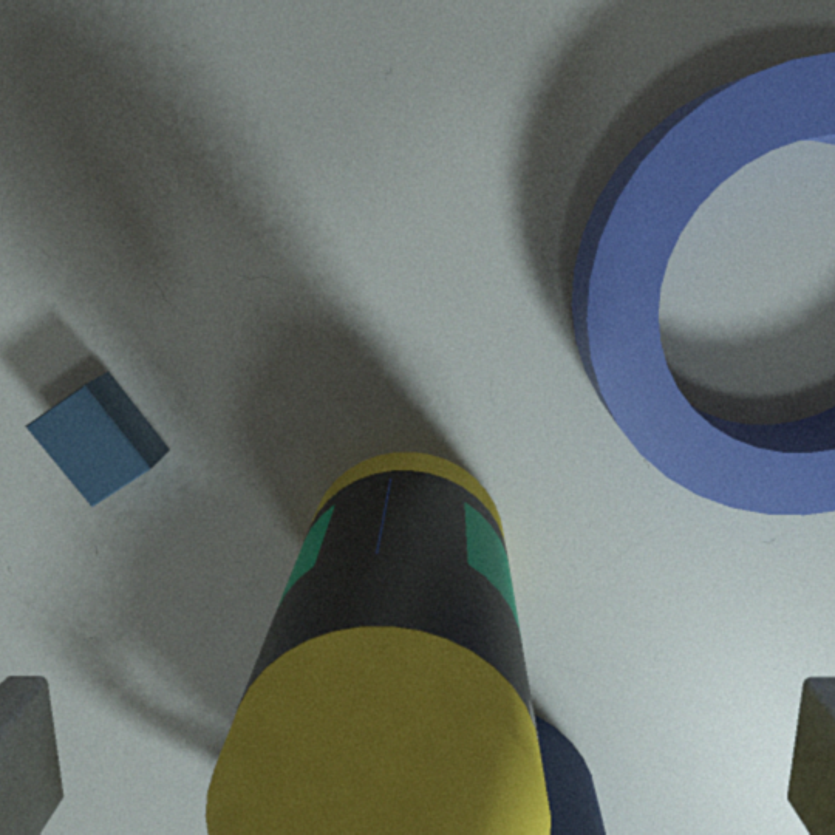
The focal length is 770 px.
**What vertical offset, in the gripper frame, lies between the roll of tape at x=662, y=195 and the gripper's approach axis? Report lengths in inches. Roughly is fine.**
3 up

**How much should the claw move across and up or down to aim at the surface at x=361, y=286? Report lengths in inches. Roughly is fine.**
1 to the left, then 2 up

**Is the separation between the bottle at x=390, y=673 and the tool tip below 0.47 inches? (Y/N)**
N

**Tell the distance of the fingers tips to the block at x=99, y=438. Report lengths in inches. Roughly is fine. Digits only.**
6

